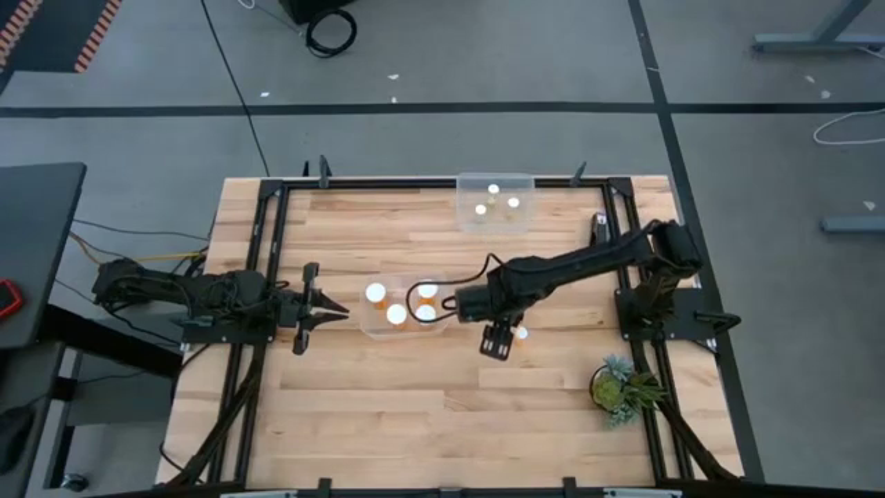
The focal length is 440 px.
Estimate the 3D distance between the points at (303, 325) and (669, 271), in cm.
66.3
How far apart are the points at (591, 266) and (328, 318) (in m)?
0.51
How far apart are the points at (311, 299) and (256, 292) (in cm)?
11.5
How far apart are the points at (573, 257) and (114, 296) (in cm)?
88.0
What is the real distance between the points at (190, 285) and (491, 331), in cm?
59.8
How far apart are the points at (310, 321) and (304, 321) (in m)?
0.01
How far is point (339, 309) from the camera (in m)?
0.89
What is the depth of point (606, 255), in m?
0.67
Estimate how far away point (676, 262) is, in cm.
67.4
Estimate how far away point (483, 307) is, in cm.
75.8
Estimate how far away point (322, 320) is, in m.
0.88
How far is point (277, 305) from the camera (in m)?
0.86
